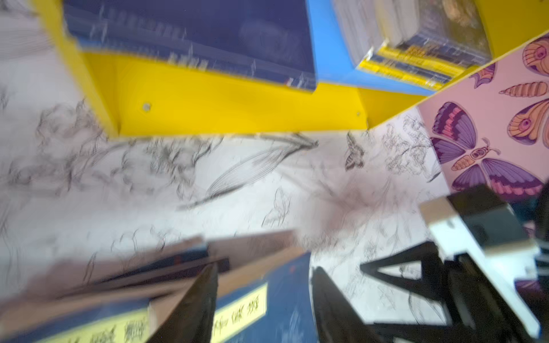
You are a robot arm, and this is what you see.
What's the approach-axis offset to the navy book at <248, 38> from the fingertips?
13 cm
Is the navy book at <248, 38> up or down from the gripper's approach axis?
Up
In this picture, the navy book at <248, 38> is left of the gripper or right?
Left
